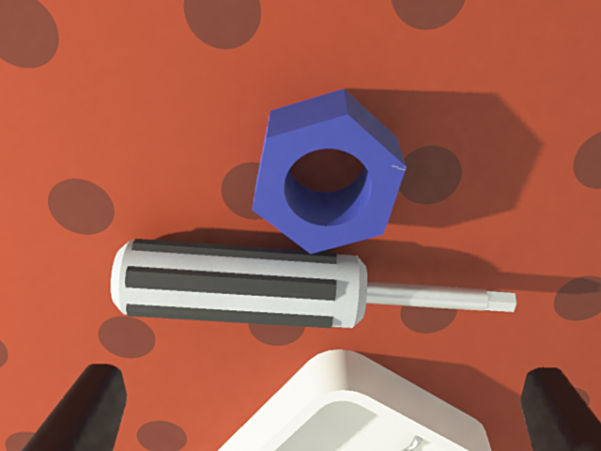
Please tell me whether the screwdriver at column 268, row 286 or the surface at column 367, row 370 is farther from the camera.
I'd go with the surface at column 367, row 370.
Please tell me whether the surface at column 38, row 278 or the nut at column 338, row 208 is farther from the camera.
I'd go with the surface at column 38, row 278.
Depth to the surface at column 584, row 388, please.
Maybe 23.4 centimetres.
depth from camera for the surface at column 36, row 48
Its depth is about 16.7 centimetres.
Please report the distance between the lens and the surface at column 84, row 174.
I'd estimate 18.7 centimetres.
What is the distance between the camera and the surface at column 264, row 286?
That's 18.0 centimetres.
